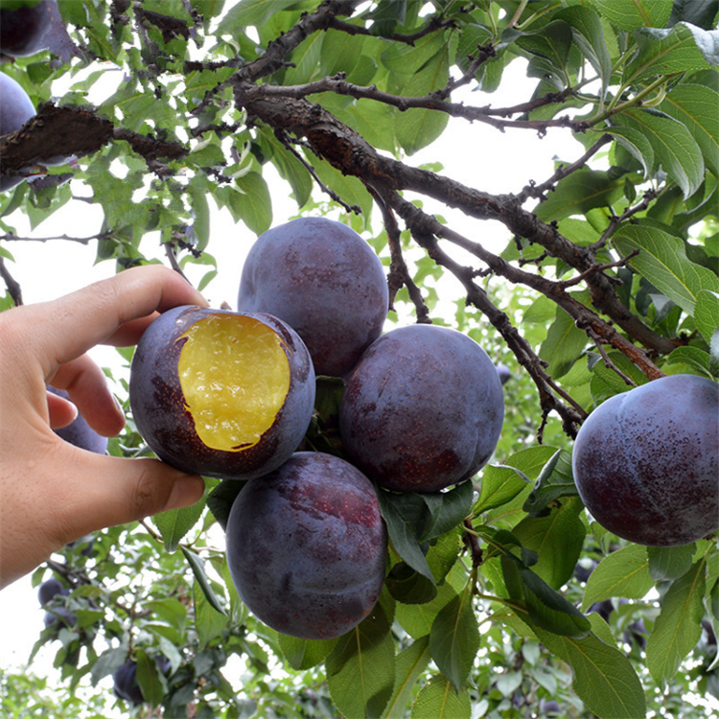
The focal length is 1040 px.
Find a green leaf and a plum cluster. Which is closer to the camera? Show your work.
Green leaf: pixel (677, 624), depth ≈ 50.8 cm
Plum cluster: pixel (270, 413), depth ≈ 36.4 cm
Depths: 36.4 < 50.8
Closer: plum cluster
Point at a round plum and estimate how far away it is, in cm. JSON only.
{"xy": [221, 390], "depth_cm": 37.1}
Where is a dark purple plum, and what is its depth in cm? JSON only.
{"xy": [309, 545], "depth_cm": 37.1}
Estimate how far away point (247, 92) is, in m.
0.496
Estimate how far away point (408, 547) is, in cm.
37.8
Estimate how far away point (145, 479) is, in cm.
36.7
